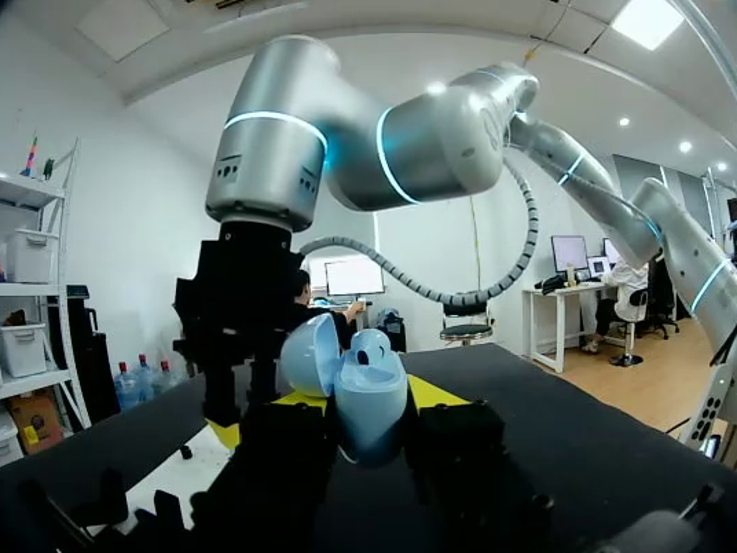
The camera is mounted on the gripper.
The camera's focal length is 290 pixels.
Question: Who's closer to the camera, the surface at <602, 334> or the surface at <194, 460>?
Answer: surface at <194, 460>

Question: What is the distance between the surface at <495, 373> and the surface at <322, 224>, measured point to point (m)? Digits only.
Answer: 2.71

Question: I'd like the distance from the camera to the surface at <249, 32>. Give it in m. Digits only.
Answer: 1.24

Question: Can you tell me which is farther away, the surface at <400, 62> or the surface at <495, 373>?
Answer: surface at <400, 62>

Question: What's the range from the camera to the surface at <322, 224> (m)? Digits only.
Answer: 2.97

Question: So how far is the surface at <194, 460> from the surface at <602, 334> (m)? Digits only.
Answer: 3.01

